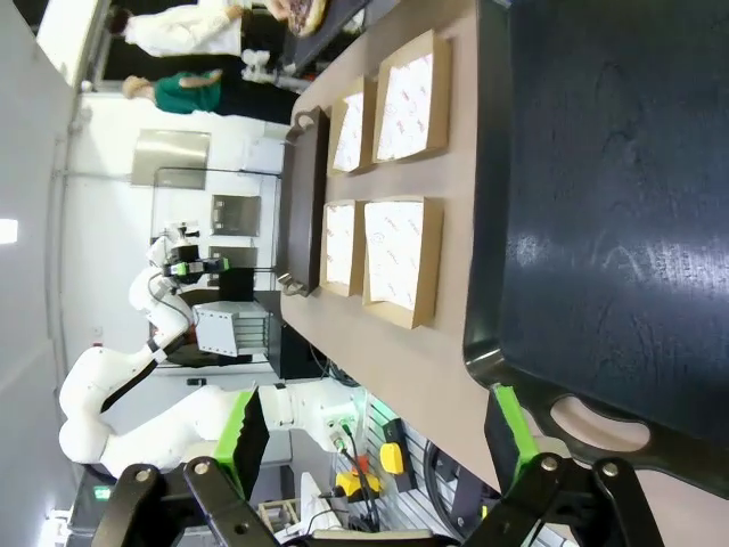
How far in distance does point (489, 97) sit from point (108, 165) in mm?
4273

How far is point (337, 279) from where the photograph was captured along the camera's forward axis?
687 millimetres

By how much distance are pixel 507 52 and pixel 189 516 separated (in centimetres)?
40.7

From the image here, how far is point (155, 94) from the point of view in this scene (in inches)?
90.24

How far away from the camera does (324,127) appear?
0.78 meters

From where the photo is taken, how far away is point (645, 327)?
0.22 meters

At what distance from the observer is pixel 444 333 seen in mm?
439

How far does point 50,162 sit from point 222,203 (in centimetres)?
184.1

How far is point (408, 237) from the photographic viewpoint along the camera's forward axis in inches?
18.67

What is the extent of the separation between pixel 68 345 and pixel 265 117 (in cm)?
308.4

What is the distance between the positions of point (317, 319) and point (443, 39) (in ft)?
1.86

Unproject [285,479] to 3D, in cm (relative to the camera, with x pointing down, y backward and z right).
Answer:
(225.7, -436.0, -92.2)

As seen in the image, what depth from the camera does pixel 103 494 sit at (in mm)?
3258

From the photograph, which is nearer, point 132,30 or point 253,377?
point 132,30

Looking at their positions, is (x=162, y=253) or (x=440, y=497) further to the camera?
(x=162, y=253)

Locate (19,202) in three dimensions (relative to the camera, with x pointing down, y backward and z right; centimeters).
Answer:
(-64.2, -241.1, -273.2)

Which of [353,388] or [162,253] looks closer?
[162,253]

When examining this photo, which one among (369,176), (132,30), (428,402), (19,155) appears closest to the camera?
(428,402)

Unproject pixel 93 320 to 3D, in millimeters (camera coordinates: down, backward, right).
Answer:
(379, -3575, -2758)

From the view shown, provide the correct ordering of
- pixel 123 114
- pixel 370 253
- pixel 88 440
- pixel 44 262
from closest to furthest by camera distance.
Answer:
1. pixel 370 253
2. pixel 88 440
3. pixel 44 262
4. pixel 123 114

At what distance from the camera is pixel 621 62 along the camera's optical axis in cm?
22.5

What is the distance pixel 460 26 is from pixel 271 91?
263.0cm

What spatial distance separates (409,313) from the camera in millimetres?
458
